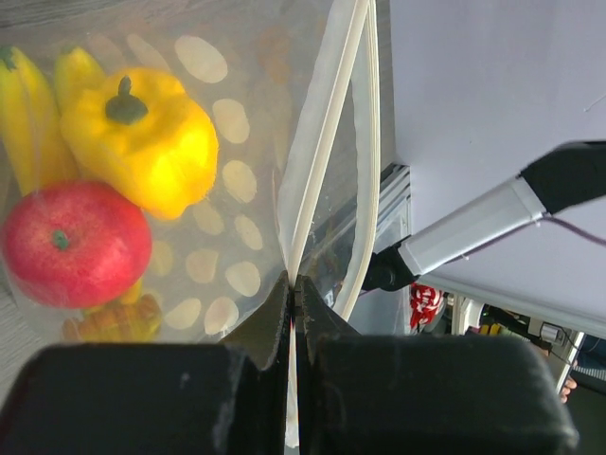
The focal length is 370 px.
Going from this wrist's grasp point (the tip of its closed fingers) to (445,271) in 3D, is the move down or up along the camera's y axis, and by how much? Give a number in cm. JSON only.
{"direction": "down", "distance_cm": 8.4}

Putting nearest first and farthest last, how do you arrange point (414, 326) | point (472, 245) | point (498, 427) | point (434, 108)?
1. point (498, 427)
2. point (472, 245)
3. point (434, 108)
4. point (414, 326)

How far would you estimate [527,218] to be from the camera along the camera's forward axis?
16.78 inches

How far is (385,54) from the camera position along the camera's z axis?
65.8cm

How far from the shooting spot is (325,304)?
10.5cm

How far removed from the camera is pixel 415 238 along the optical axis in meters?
0.54

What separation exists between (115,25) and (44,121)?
0.377ft

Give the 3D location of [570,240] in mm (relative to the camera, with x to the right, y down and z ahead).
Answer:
(508, 20, 701)

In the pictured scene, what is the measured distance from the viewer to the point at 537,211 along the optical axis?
1.369 ft

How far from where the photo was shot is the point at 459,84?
2.201 ft

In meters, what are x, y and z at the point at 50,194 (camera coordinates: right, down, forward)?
(-0.140, -0.019, 0.203)

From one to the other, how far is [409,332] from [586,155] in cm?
77.4

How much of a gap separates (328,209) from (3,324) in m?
0.43

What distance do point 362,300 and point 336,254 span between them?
193 mm

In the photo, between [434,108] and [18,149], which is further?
[434,108]

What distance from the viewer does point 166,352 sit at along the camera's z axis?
0.108 ft

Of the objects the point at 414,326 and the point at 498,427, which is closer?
the point at 498,427

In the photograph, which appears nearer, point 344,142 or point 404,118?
point 344,142

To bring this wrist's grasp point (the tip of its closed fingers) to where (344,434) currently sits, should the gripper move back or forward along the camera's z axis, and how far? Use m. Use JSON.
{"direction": "back", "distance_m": 0.117}

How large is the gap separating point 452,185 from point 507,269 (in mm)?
226

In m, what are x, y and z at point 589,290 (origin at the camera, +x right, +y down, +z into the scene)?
(0.567, 0.121, 0.729)

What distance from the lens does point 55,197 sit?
0.20m

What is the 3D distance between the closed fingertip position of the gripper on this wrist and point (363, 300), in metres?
0.65

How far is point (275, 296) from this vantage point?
0.370ft

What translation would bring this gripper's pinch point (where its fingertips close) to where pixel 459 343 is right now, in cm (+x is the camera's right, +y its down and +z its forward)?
(1.8, -0.8, -11.5)

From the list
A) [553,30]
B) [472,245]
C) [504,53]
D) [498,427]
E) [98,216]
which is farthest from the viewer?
[504,53]

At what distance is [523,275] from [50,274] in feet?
2.81
